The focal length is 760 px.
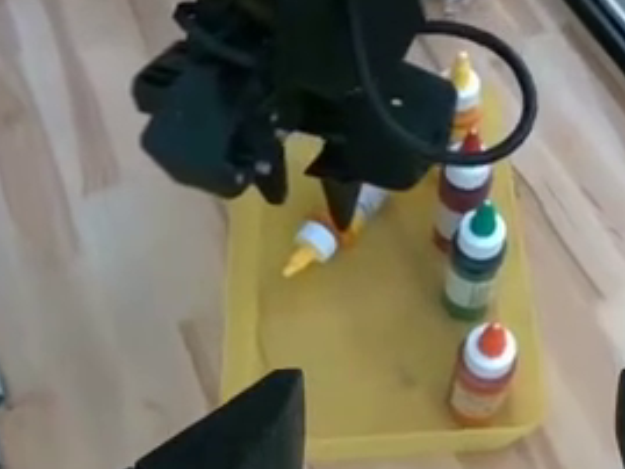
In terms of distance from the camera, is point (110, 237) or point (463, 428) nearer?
point (463, 428)

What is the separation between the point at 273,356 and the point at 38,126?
0.918 ft

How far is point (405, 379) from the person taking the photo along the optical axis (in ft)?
1.61

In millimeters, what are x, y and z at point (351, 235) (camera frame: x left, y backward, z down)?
(-29, -537, 1)

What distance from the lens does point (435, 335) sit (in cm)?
50.5

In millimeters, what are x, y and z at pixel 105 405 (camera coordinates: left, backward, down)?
(133, -502, 111)

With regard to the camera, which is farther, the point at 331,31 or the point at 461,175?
the point at 461,175

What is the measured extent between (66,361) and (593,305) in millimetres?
361

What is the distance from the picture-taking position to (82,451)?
48.8 centimetres

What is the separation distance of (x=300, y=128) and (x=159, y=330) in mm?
198

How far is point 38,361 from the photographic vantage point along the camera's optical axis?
524 millimetres

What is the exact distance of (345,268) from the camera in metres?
0.54

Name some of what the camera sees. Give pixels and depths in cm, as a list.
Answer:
- tray floor (324, 344): 51.0 cm

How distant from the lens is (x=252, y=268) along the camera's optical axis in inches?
21.24

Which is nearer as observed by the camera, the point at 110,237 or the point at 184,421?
the point at 184,421

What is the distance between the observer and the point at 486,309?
49.8 centimetres

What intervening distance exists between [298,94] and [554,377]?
0.839ft

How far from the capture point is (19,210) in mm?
590
